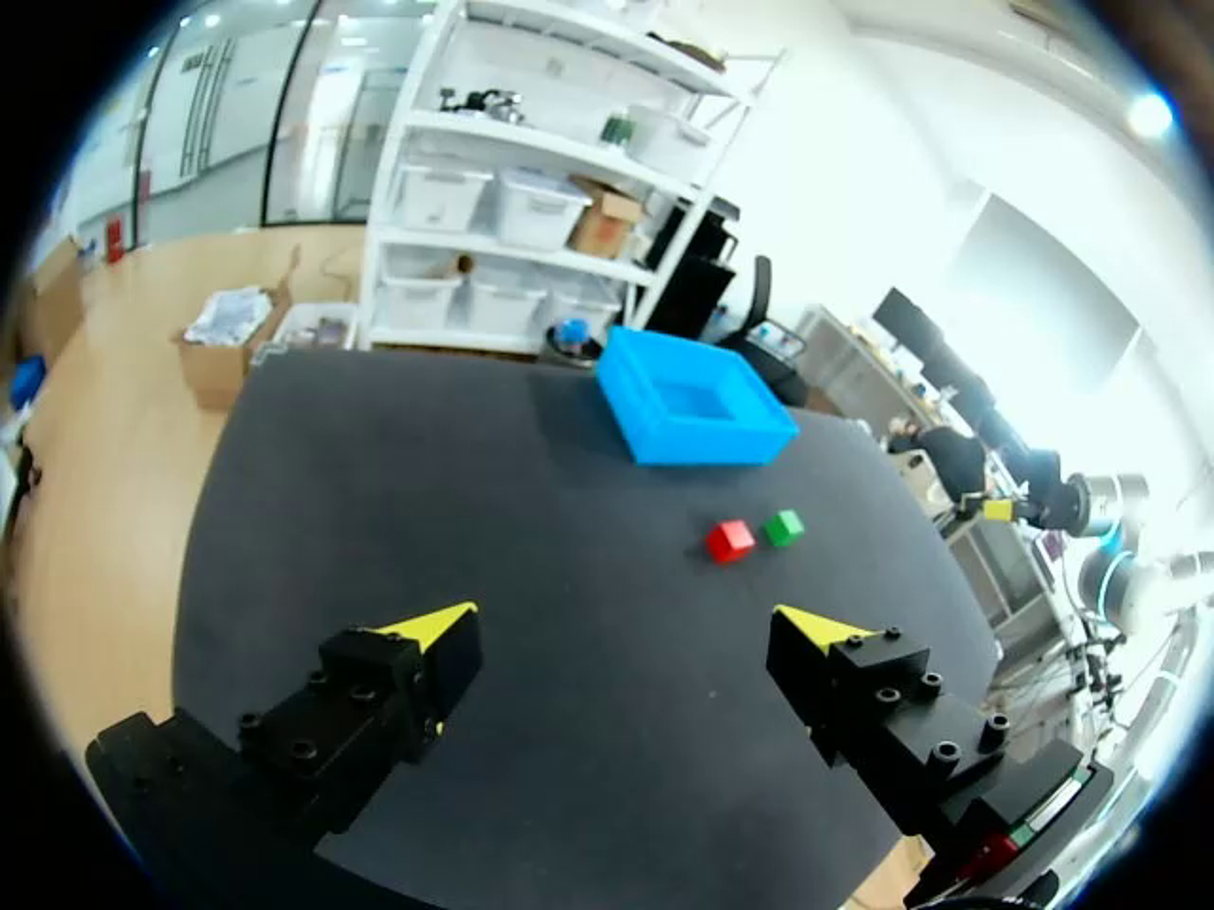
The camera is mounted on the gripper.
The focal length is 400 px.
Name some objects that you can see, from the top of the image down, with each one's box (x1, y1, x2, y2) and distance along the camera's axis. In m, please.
clear plastic storage box: [628, 104, 711, 182], 1.059 m
clear plastic storage box: [396, 155, 493, 231], 0.933 m
clear plastic storage box: [497, 169, 592, 250], 1.099 m
brown cardboard box: [571, 176, 643, 260], 1.274 m
clear plastic storage box: [374, 246, 463, 330], 1.203 m
black office chair: [719, 256, 810, 408], 1.729 m
clear plastic storage box: [469, 264, 546, 336], 1.373 m
clear plastic storage box: [543, 269, 622, 339], 1.580 m
black monitor: [874, 288, 943, 362], 2.514 m
blue plastic bin: [598, 328, 799, 464], 0.542 m
black monitor: [922, 345, 975, 391], 2.214 m
green cube: [764, 510, 804, 548], 0.421 m
red cube: [708, 519, 755, 563], 0.368 m

